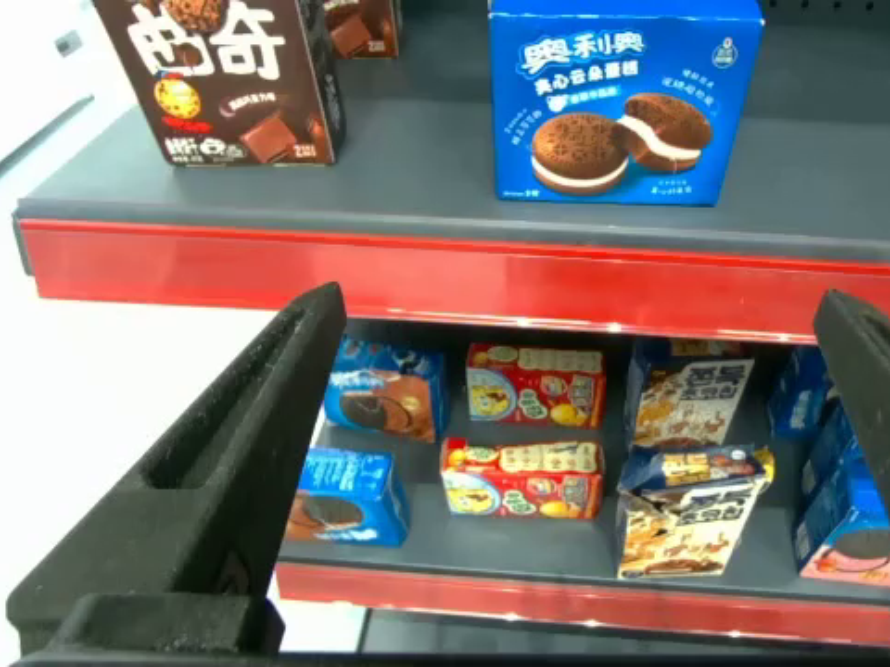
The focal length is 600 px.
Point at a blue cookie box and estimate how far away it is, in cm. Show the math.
Position in the image: (623, 102)
Edge pixels: (492, 102), (744, 102)
Span in pixels = 744 - 492 = 252 px
Real span: about 10.4 cm
Depth = focal length * real span / span in pixels = 600 * 10.4 / 252 = 24.8 cm
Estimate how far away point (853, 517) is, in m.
0.47
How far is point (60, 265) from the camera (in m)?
0.28
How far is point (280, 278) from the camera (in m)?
0.28
